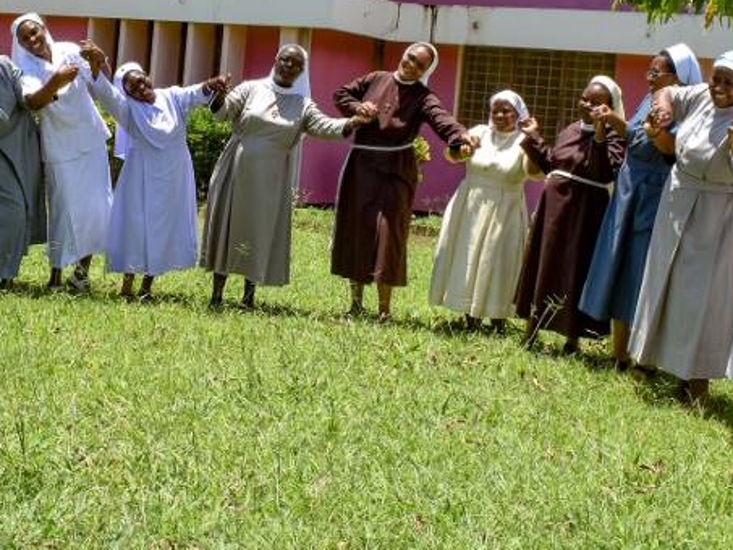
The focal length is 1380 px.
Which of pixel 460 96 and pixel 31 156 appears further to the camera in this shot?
pixel 460 96

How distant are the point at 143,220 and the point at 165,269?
0.41m

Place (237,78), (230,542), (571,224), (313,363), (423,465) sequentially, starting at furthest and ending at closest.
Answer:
(237,78), (571,224), (313,363), (423,465), (230,542)

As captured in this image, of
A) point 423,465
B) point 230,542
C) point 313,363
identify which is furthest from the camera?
point 313,363

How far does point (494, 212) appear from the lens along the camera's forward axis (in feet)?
33.1

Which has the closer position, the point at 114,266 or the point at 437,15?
the point at 114,266

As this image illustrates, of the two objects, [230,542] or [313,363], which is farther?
[313,363]

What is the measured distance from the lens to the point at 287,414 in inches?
258

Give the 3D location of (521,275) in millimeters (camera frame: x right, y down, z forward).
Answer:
(1071, -3, 9956)

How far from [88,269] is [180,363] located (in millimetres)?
3514

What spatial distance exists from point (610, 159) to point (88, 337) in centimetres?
376

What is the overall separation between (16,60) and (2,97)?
0.42 meters

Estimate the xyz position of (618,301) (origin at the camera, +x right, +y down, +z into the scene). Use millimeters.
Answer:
(1570, 157, 9058)

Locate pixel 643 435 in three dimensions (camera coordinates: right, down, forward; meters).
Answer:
(1.36, 0.80, 7.23)

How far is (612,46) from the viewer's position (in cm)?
1985

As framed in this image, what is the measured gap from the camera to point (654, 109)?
8543 mm

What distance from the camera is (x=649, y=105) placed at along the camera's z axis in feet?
28.4

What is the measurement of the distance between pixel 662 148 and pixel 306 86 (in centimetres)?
294

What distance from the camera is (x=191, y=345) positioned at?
8167 mm

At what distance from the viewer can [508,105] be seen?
10.2 metres

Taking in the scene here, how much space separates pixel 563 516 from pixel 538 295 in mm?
4306

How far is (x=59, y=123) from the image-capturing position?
33.1ft

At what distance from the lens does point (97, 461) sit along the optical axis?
17.8 ft
